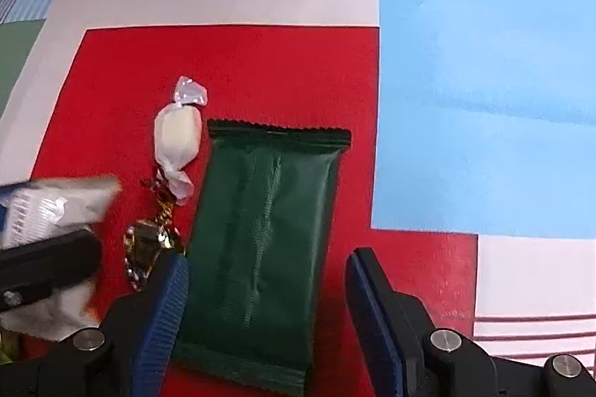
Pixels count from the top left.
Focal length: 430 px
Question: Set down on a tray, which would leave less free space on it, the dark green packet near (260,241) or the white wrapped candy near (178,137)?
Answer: The dark green packet.

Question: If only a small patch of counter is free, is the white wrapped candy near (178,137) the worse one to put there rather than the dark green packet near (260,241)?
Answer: No.

